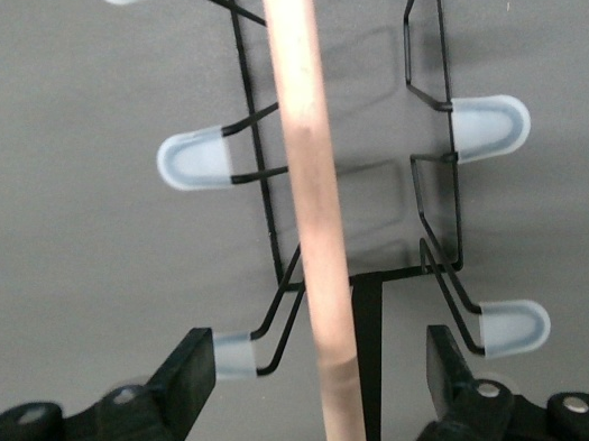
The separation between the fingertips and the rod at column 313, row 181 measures 7.8 centimetres.
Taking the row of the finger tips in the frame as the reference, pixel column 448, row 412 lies below it.
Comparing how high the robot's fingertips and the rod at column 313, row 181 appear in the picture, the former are lower.
